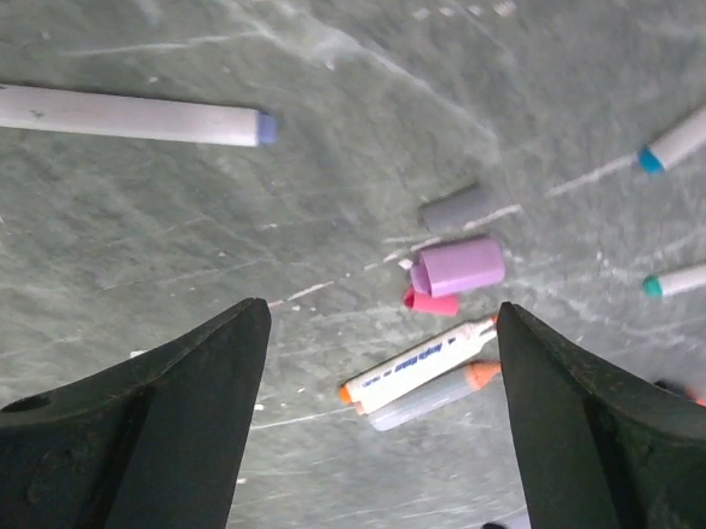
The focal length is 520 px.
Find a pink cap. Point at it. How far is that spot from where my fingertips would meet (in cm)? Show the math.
Where the fingertips would meet: pixel (382, 309), depth ~ 14.9 cm
Pink cap: pixel (424, 304), depth ~ 27.9 cm
Ahead = object depth - fingertip depth = 27.9 - 14.9 = 13.0 cm
Right of the fingertips ~ 1.7 cm
Down from the fingertips ~ 1.3 cm
Straight-line distance = sqrt(ahead**2 + right**2 + down**2) = sqrt(13.0**2 + 1.7**2 + 1.3**2) = 13.2 cm
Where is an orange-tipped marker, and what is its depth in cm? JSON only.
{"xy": [467, 378], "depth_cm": 34.8}
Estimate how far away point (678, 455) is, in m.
0.052
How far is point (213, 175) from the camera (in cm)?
19.8
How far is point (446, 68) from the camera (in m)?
0.193
